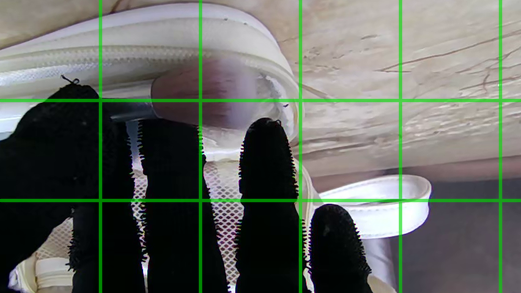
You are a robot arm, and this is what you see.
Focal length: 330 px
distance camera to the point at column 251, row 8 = 9.3 cm
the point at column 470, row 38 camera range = 13.0 cm
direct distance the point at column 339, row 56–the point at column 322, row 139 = 14.2 cm
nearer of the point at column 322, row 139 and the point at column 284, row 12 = The point at column 284, row 12
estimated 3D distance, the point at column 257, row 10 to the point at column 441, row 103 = 15.1 cm
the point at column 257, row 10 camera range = 9.4 cm
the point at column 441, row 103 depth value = 20.6 cm
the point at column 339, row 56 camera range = 13.0 cm
